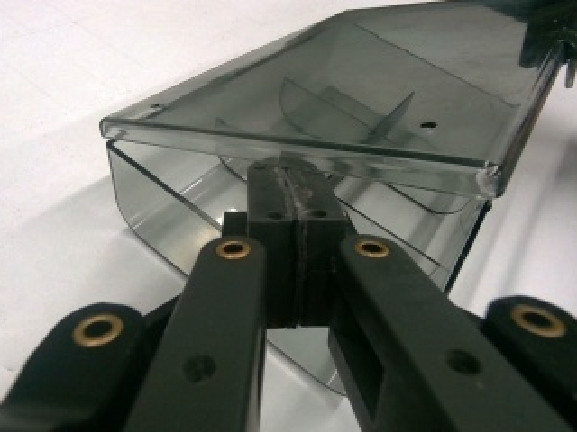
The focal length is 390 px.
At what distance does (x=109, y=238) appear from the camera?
0.519 ft

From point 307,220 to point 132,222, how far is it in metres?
0.101

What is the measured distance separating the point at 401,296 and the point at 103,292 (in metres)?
0.118

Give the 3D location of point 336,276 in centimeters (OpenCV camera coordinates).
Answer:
(1.0, 1.2, 8.1)

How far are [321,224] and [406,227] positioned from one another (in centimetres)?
13.5

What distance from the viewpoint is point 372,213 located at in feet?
0.680

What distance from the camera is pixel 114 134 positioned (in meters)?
0.137

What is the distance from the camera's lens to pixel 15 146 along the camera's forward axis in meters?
0.175

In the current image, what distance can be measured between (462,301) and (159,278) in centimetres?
13.7

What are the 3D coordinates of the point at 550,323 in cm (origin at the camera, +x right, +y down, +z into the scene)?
(4.1, 1.7, 6.4)

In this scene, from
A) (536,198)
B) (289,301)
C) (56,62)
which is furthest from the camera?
(536,198)

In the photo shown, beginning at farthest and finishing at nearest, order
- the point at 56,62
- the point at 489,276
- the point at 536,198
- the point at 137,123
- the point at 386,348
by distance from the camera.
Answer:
the point at 536,198 > the point at 56,62 > the point at 489,276 > the point at 137,123 > the point at 386,348

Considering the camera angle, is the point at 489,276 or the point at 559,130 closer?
the point at 489,276

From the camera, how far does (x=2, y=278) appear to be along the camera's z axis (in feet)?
0.446

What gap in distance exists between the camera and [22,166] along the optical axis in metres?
0.169

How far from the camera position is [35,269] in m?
0.141

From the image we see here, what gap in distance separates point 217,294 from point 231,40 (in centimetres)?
26.8

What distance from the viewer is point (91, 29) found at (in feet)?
0.832

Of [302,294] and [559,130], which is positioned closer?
[302,294]

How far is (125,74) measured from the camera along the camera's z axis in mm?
231

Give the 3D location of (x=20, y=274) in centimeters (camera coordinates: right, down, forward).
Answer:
(-10.1, 2.2, 13.8)

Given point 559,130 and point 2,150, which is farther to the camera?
point 559,130
